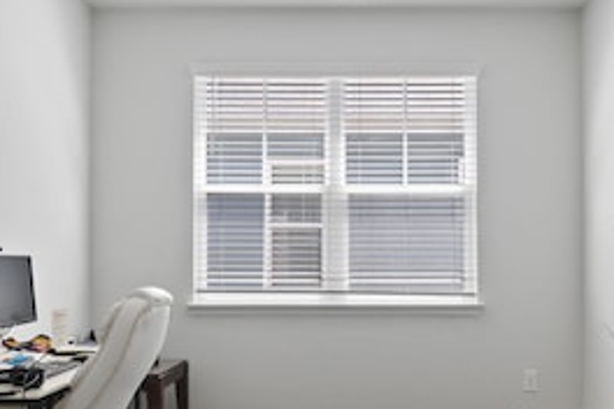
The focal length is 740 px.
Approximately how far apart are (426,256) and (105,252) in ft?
6.55

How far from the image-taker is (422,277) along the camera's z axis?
180 inches

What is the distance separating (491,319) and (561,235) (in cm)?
68

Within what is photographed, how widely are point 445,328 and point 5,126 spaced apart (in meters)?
2.68

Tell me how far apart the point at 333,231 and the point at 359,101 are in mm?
828

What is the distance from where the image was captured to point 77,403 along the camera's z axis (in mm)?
2411

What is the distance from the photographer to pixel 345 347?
4.50 metres

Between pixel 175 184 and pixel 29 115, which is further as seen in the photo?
pixel 175 184

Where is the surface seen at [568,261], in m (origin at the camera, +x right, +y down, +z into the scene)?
(1.63, 0.36, 4.52)

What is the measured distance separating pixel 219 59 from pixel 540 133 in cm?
205

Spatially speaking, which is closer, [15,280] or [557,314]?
[15,280]

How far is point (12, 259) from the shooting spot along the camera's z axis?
336 cm

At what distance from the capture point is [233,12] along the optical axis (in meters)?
4.75

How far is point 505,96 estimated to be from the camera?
4636 mm

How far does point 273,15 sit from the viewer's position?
15.5ft

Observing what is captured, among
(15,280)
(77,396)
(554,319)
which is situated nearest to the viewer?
(77,396)

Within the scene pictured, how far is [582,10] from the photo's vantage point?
4.63 m

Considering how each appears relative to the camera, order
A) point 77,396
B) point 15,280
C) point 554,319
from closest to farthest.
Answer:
1. point 77,396
2. point 15,280
3. point 554,319

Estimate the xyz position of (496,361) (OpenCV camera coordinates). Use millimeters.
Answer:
(1171, 972, 4462)

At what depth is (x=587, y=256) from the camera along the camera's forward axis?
4.42m

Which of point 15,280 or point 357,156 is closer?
point 15,280

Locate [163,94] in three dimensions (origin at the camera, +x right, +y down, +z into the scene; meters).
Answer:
(-0.88, -0.67, 4.73)

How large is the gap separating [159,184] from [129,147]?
30 cm
